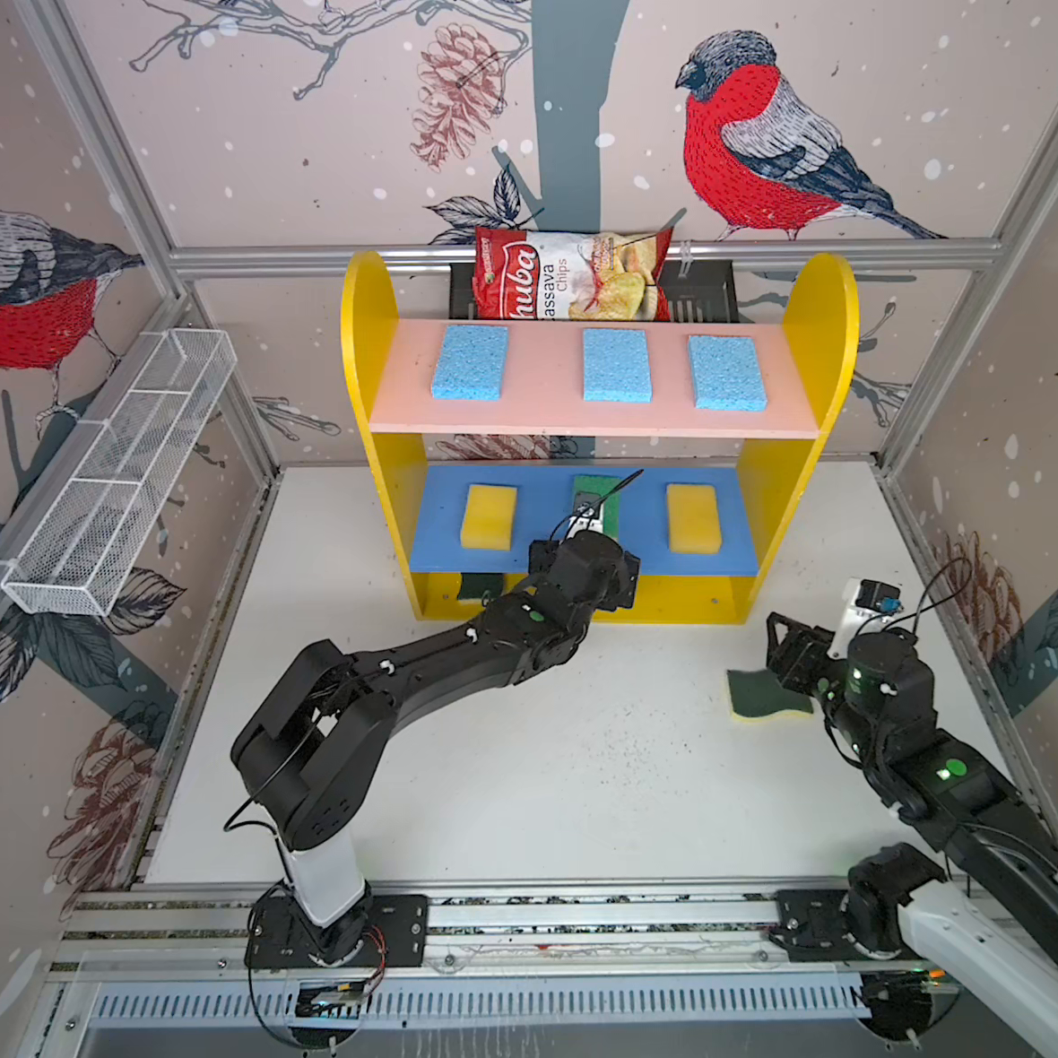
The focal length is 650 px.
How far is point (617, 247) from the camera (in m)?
0.87
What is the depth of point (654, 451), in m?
1.26
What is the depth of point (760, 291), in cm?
101.6
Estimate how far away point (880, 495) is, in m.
1.18
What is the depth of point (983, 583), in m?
1.01
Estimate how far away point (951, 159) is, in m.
0.88
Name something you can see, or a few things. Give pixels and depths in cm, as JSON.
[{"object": "red cassava chips bag", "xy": [617, 275], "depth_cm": 87.7}, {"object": "pink upper shelf board", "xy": [542, 393], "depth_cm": 74.0}]
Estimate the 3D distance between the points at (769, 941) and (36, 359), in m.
1.05
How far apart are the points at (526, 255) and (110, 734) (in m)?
0.83
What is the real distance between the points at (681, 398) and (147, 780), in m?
0.88
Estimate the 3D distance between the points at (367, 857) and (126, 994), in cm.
27.4
